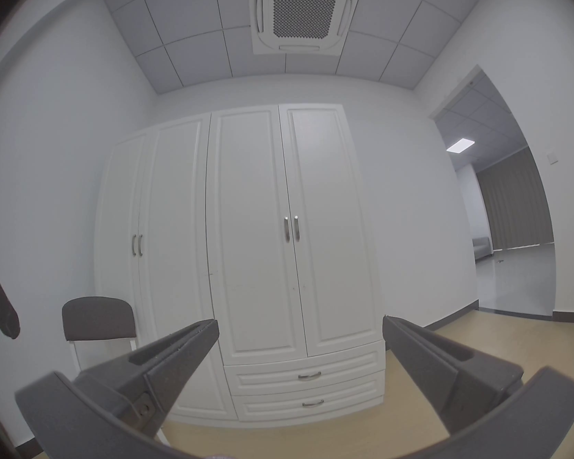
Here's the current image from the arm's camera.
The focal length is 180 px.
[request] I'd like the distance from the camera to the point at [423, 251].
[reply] 1.4m
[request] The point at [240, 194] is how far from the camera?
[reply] 0.8m
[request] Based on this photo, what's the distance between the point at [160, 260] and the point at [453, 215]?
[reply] 2.5m
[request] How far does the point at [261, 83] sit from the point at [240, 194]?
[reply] 1.6m
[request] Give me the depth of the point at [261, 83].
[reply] 1.6m
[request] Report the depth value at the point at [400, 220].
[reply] 1.4m
